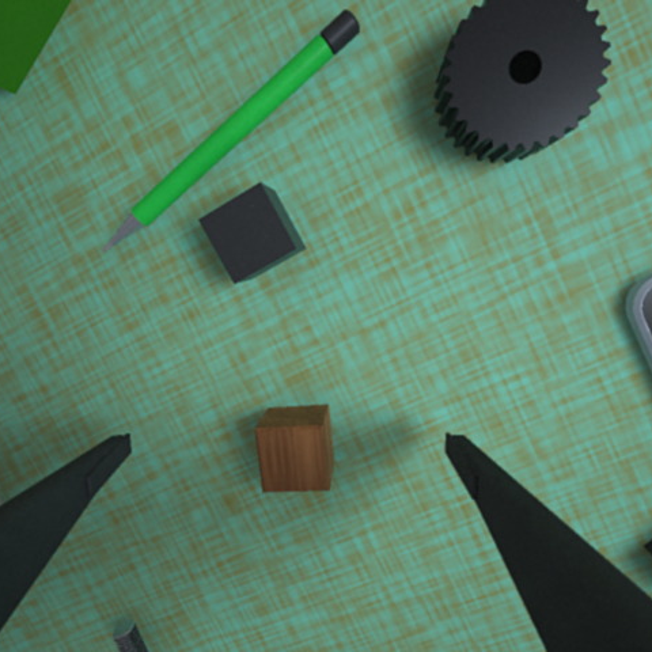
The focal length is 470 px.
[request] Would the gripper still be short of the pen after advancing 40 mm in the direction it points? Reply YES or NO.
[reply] NO
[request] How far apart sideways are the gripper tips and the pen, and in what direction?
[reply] 17 mm to the left
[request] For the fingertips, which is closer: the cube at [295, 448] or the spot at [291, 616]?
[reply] The cube at [295, 448]
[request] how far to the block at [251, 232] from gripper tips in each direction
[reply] 11 mm to the left; 70 mm up; 7 mm forward
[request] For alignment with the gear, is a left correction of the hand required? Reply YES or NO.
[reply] NO
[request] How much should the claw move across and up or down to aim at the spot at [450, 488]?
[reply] 62 mm to the right; 28 mm down
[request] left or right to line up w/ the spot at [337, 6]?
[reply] Right
